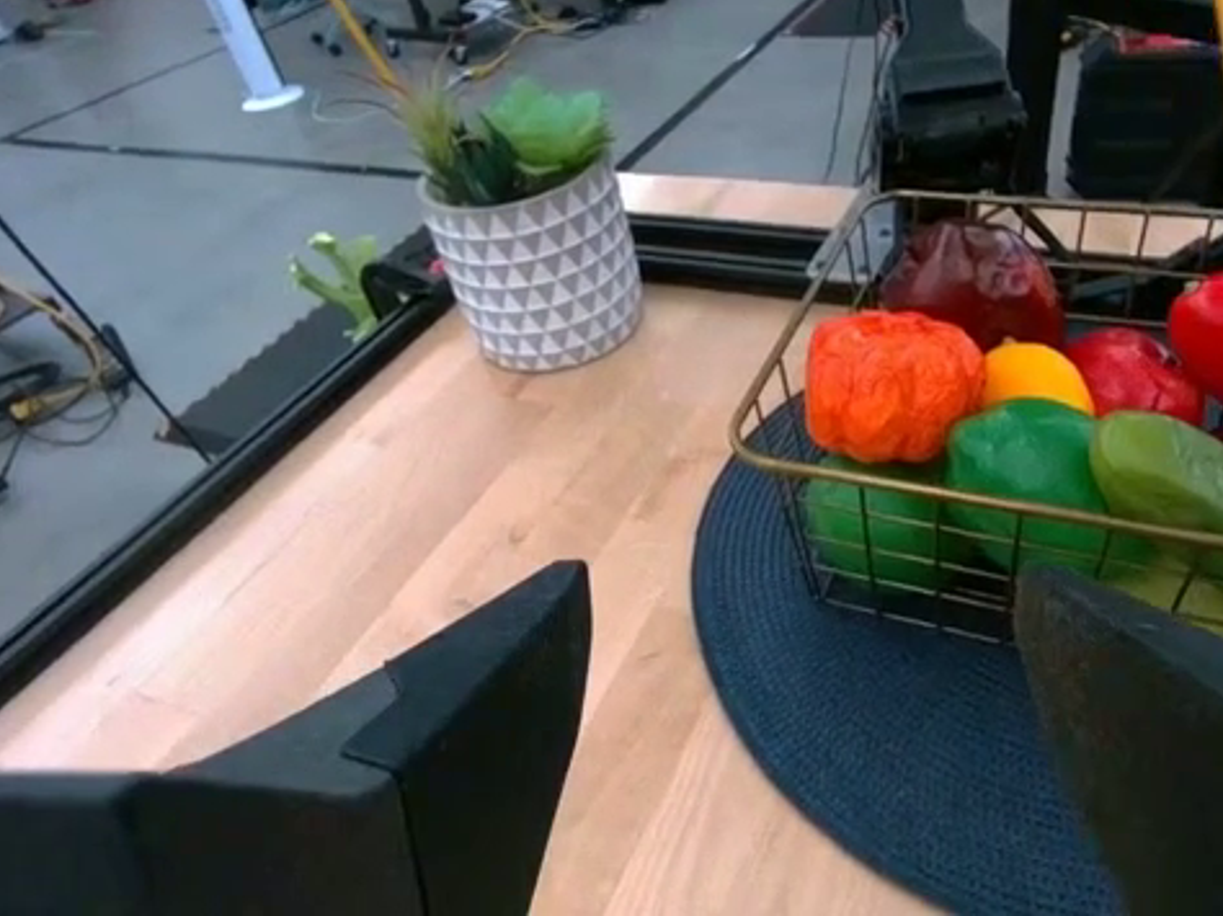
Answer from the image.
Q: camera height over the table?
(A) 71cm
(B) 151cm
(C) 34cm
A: (C) 34cm
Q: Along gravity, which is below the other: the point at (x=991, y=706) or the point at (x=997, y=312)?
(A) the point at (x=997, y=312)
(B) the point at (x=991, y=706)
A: (B) the point at (x=991, y=706)
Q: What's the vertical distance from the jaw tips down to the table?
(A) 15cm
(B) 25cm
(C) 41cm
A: (B) 25cm
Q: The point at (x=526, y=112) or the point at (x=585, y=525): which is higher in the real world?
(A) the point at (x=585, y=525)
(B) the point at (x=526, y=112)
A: (B) the point at (x=526, y=112)
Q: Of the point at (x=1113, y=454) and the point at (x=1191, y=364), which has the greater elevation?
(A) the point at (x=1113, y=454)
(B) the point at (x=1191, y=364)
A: (A) the point at (x=1113, y=454)
